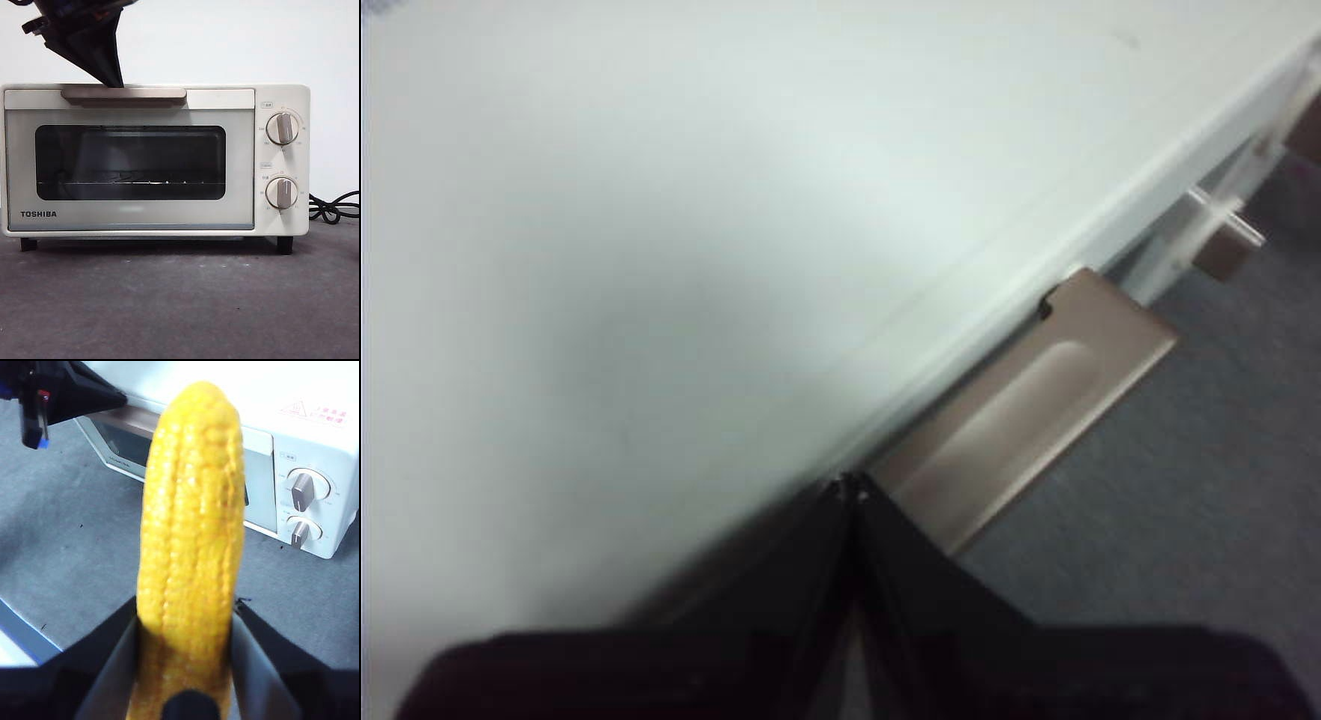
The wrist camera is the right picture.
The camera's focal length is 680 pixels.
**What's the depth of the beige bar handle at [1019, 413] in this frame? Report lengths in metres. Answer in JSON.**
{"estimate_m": 0.13}

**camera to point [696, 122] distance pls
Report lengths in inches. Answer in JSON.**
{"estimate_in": 6}

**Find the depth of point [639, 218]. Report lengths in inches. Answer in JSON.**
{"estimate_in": 6}

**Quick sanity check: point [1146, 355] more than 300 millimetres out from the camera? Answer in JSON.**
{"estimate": false}

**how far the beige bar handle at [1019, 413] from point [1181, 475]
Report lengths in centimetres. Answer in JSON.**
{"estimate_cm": 23}

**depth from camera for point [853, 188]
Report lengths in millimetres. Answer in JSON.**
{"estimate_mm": 145}

